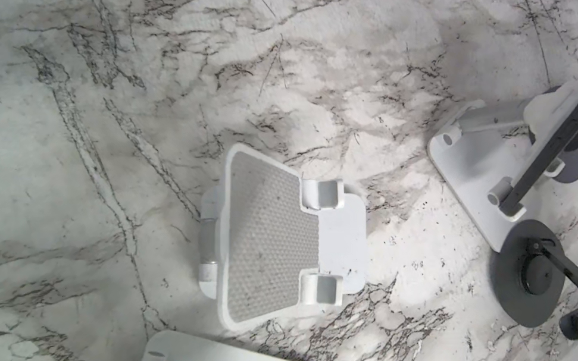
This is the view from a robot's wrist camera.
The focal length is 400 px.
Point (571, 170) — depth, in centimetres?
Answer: Approximately 33.5 centimetres
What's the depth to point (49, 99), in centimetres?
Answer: Approximately 26.3 centimetres
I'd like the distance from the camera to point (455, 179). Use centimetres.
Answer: Approximately 30.0 centimetres
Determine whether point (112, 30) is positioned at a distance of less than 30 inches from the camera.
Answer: Yes
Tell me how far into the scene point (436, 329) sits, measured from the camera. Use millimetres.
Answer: Approximately 287 millimetres
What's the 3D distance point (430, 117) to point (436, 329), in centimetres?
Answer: Approximately 15.8 centimetres
